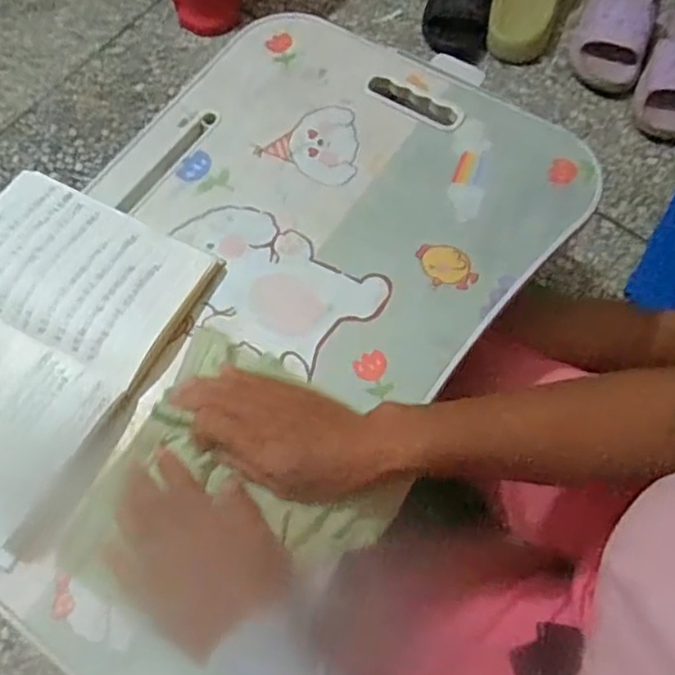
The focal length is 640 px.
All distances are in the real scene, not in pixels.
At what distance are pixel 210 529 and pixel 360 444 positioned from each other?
12.2cm

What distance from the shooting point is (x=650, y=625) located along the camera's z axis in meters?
0.28

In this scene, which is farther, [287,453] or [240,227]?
[240,227]

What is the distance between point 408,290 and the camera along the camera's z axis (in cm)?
52.5

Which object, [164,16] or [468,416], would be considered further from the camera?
[164,16]

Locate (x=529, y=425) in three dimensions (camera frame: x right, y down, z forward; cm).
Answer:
(13.2, 6.1, 43.9)

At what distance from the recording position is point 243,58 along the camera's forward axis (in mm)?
644

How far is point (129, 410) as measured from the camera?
1.574 ft

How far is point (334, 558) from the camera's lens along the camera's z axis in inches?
16.82

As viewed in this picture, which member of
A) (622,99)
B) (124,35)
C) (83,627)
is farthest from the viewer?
(124,35)

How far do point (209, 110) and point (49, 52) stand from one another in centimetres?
49.8

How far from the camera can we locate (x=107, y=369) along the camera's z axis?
491 mm

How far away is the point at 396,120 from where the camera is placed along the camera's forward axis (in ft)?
1.98

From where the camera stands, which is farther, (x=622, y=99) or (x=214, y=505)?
(x=622, y=99)

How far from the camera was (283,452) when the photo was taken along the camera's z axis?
1.480 feet

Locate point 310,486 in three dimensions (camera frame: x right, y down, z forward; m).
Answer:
(-0.019, 0.106, 0.444)

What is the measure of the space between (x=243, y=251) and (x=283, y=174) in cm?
8.7

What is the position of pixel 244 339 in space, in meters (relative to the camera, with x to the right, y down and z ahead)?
(-0.076, 0.002, 0.518)

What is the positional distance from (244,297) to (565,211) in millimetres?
276

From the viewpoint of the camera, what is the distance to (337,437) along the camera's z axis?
1.478 ft

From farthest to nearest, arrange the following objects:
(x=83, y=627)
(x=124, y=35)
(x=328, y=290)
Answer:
(x=124, y=35), (x=328, y=290), (x=83, y=627)

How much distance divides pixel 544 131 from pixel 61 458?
0.49 metres

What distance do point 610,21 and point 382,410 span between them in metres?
0.69
